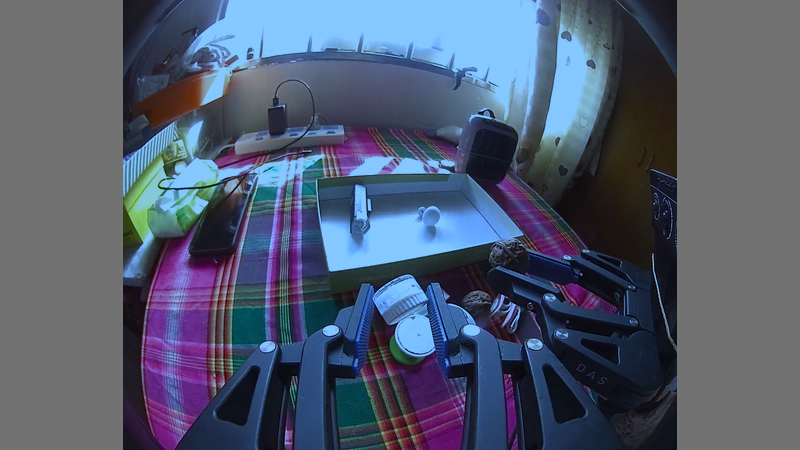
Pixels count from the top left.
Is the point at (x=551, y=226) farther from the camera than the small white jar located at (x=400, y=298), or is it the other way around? The point at (x=551, y=226).
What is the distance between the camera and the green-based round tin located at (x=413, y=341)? 13.8 cm.
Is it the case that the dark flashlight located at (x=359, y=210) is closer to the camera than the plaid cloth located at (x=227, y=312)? No.
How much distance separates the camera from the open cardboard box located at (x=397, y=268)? 18.7 cm.
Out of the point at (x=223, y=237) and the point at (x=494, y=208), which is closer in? The point at (x=223, y=237).
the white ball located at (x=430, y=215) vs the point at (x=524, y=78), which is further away The point at (x=524, y=78).
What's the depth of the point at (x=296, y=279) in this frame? 18.7 cm.
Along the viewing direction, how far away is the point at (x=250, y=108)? 39.5 cm.
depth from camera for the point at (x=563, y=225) 37.4 cm.
